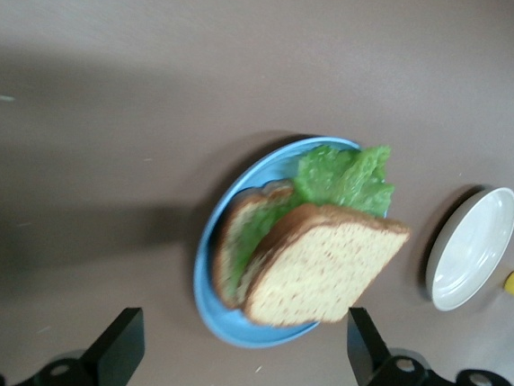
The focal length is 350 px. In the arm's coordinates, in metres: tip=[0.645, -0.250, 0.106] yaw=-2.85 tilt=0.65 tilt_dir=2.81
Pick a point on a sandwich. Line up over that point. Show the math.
Sandwich: at (305, 241)
Spot straight below the gripper: (171, 211)
Error right in the image ≈ 0.073 m
Error up in the image ≈ -0.016 m
Image right, in the arm's axes = (cos(yaw), sin(yaw)) = (cos(-2.85), sin(-2.85)) = (-0.958, -0.287)
Image up, in the arm's axes = (-sin(yaw), cos(yaw)) = (0.287, -0.958)
Move = error right × image right + error up × image up = 0.073 × (-0.958, -0.287) + (-0.016) × (0.287, -0.958) = (-0.075, -0.006) m
Goal = tip + move = (0.645, -0.250) + (-0.075, -0.006) = (0.570, -0.256) m
Length of the move = √((-0.075)² + (-0.006)²) = 0.075 m
Lined up before the move (within 0.02 m)? 0.075 ≥ 0.02, so no
